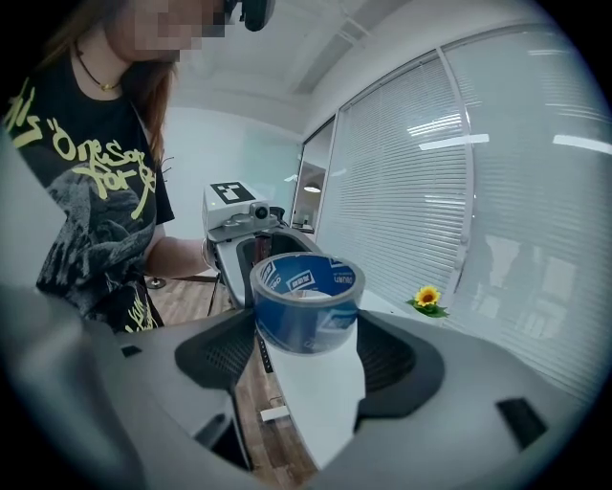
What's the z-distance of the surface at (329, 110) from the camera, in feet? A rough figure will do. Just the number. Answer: 4
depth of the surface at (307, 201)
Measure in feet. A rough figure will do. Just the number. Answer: 6
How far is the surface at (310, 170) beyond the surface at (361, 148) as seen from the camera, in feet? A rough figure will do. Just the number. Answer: 3
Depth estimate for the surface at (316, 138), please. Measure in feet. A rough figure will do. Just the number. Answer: 6
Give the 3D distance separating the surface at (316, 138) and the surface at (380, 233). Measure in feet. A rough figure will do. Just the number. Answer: 6
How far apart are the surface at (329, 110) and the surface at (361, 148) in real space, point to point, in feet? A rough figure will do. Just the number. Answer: 3
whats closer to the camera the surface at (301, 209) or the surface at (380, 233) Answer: surface at (380, 233)
